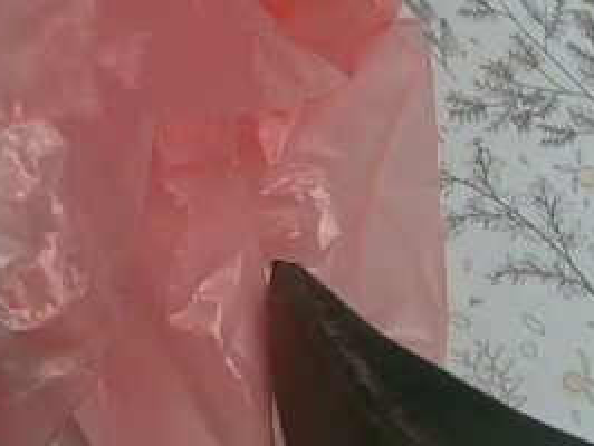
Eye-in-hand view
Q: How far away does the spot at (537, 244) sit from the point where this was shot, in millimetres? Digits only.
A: 407
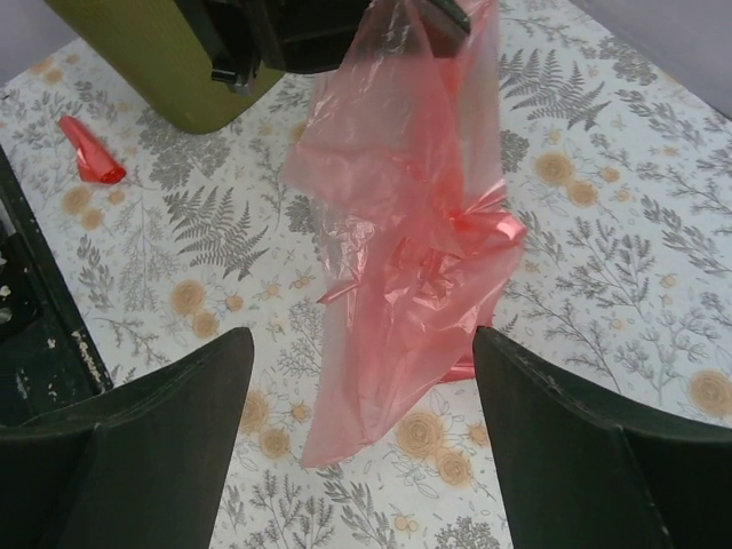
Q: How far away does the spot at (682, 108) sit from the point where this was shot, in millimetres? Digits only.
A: 492
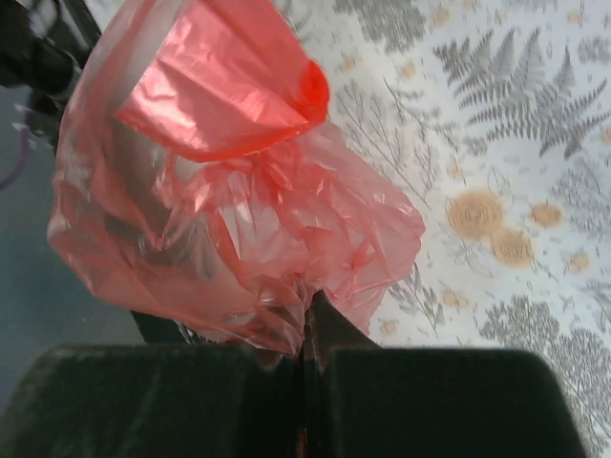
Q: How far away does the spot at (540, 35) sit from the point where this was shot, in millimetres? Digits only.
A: 327
